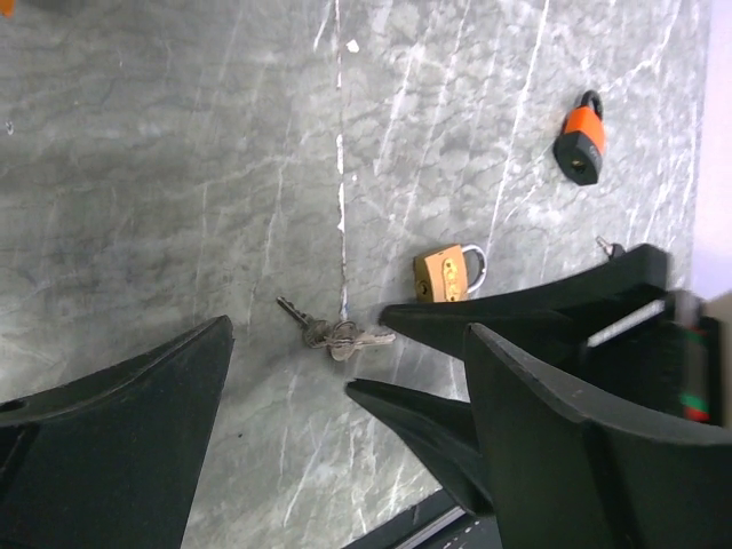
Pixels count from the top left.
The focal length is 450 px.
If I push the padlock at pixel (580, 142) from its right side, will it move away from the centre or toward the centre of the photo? toward the centre
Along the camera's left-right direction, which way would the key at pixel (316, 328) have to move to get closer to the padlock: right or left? right
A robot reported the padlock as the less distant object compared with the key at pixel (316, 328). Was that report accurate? no
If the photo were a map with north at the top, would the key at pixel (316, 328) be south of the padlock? yes
